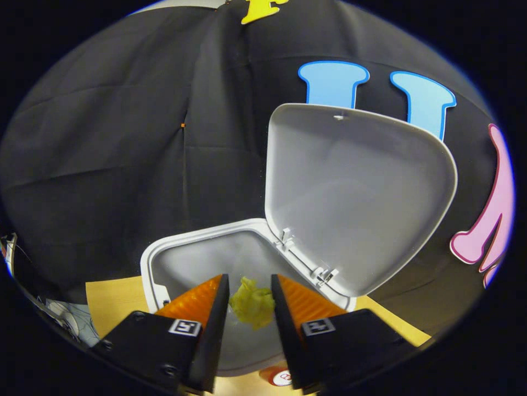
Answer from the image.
- how far is it the surface at (277, 93) to the surface at (361, 166)
- 420 mm
- Find the depth of the surface at (277, 93).
- 427 mm
- The surface at (331, 99) vs the surface at (151, 172), which is nearer the lens?
- The surface at (331, 99)
- What's the 3D distance the surface at (197, 182) to the surface at (331, 99)?
- 604 mm
